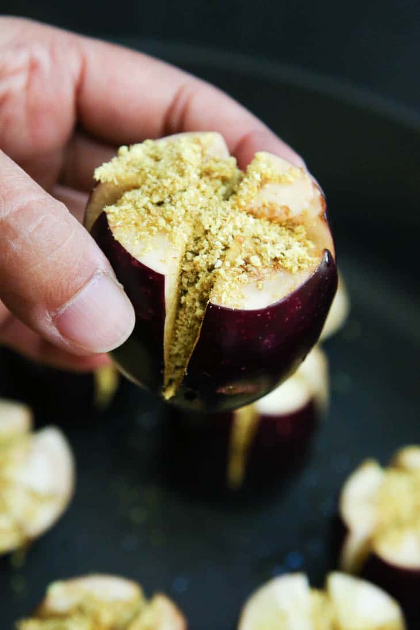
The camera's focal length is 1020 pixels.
The eggplant @ (213,267) — depth?
Options: 40.6 cm | 12.9 cm | 27.7 cm | 18.9 cm

18.9 cm

The surface at (71,269) — depth?
Options: 30.5 cm | 18.6 cm

18.6 cm

The surface at (198,208) — depth?
Options: 35.5 cm | 19.2 cm

19.2 cm

